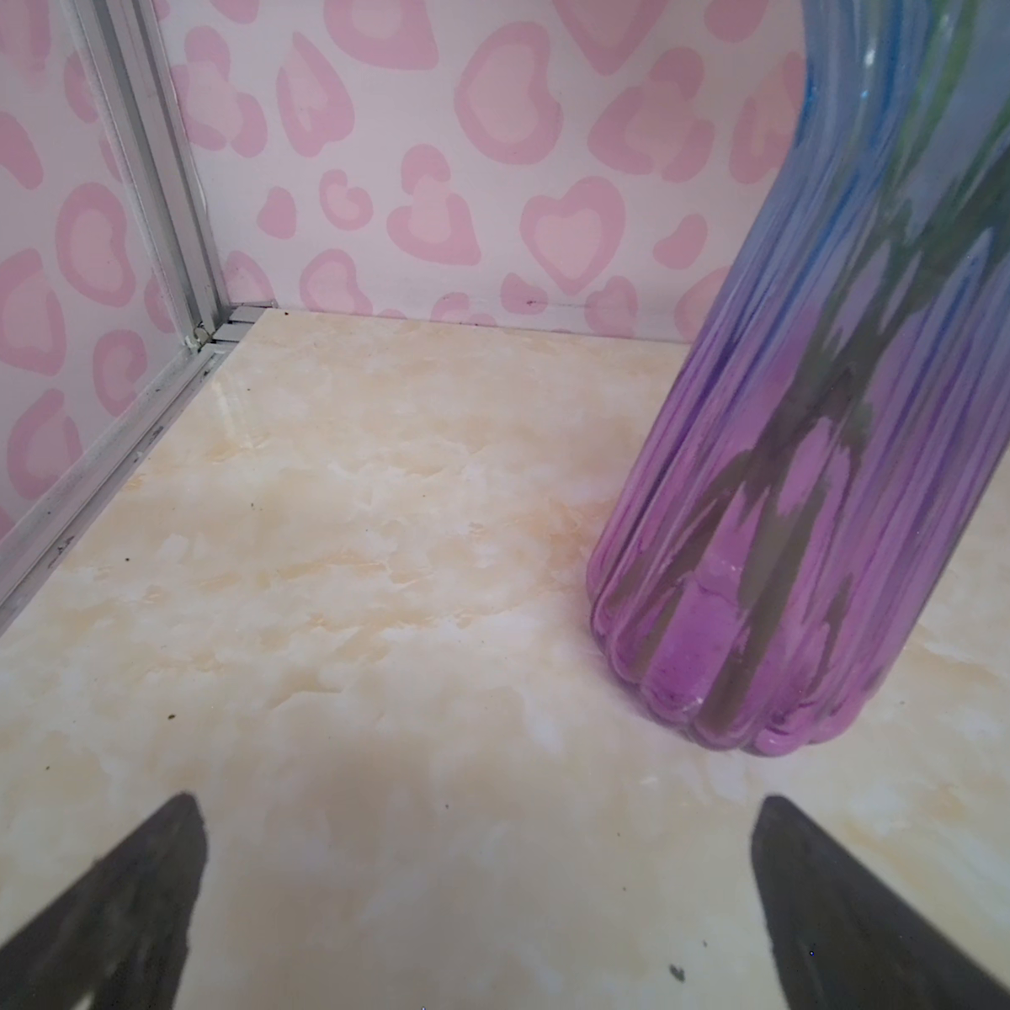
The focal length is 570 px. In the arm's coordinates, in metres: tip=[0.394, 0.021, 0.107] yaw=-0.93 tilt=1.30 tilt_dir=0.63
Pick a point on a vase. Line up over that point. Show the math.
Vase: at (991, 124)
Where the gripper would land: (459, 975)
Offset right in the picture ≈ 0.084 m
Offset up in the picture ≈ 0.069 m
Picture right, in the arm's axes = (cos(yaw), sin(yaw)) = (cos(-0.93), sin(-0.93)) = (0.598, -0.802)
Picture up, in the arm's axes = (-sin(yaw), cos(yaw)) = (0.802, 0.598)
Move = offset right × picture right + offset up × picture up = 0.084 × (0.598, -0.802) + 0.069 × (0.802, 0.598) = (0.106, -0.026) m
New position = tip + move = (0.394, 0.021) + (0.106, -0.026) = (0.500, -0.005) m
Length of the move = √(0.106² + (-0.026)²) = 0.109 m
Lined up before moving (within 0.02 m)? 0.109 ≥ 0.02, so no
